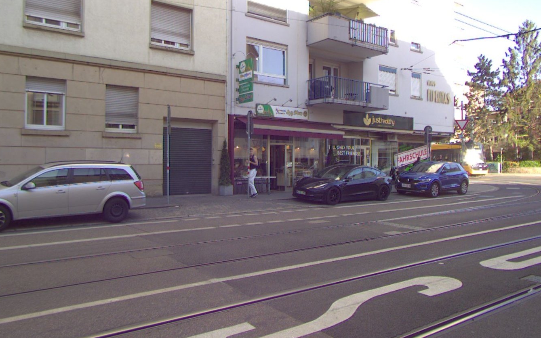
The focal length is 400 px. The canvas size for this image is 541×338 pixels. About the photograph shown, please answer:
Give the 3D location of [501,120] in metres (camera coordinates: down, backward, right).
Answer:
(-6.82, -59.87, 33.31)

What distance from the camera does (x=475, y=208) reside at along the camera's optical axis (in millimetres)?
12138

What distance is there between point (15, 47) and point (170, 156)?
248 inches

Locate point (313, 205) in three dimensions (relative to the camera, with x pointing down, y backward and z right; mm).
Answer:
(1170, -13671, 1439)

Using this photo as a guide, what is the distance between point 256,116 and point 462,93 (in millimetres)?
64802

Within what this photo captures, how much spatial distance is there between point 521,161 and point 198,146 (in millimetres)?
54296

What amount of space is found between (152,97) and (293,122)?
665cm

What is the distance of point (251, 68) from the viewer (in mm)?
17429

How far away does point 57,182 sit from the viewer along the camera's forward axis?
9.19 meters

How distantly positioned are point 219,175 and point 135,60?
538cm

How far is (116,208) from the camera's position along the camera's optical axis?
10.1 metres

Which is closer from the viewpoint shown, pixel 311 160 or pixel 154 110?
pixel 154 110

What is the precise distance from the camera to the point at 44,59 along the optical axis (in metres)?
12.3

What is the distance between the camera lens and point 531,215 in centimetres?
1099

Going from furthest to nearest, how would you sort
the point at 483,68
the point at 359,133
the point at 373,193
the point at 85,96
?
the point at 483,68 > the point at 359,133 > the point at 373,193 > the point at 85,96

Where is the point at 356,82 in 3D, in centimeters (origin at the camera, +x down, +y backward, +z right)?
(-453, -2176, 465)

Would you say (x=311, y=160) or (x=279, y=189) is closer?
(x=279, y=189)

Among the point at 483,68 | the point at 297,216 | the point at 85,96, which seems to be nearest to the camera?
the point at 297,216

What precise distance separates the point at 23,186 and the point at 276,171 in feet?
41.7

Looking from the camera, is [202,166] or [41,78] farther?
[202,166]

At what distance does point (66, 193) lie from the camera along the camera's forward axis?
932 cm

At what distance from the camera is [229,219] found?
990 cm

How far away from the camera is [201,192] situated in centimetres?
1599
